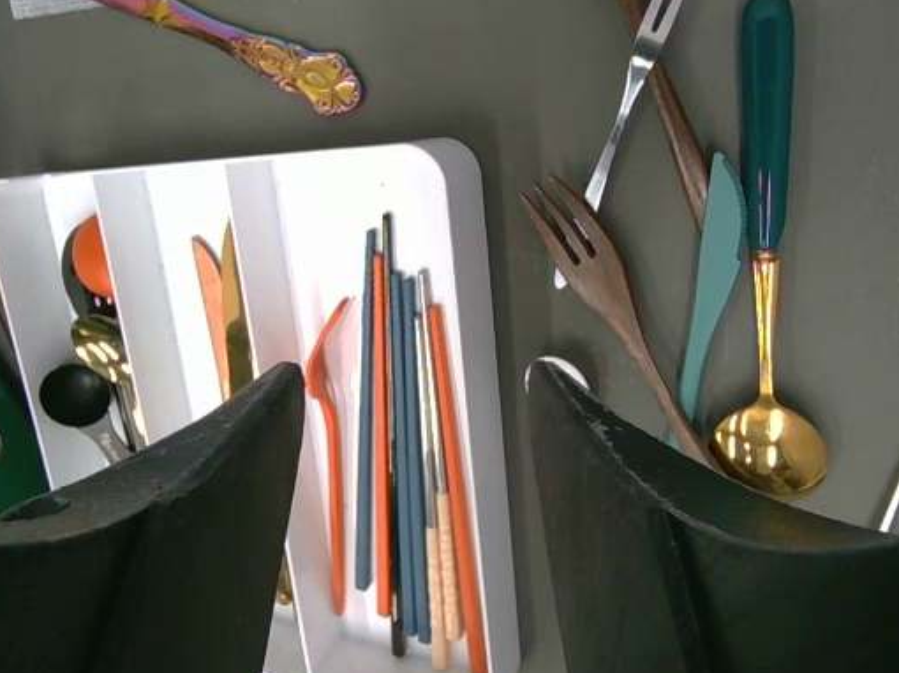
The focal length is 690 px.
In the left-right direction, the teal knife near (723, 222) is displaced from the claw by 4.1 inches to the right.
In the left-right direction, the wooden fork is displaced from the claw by 2.4 inches to the right.
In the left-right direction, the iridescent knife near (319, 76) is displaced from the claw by 1.7 inches to the left.
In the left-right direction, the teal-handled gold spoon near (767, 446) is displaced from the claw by 5.0 inches to the right.
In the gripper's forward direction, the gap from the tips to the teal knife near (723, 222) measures 3.4 inches.
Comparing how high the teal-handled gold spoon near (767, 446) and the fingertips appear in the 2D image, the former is lower.
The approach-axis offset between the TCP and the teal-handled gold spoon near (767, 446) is 1.3 inches.
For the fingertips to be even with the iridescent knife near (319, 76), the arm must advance 6.8 inches.
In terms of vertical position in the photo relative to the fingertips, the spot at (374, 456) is further down.
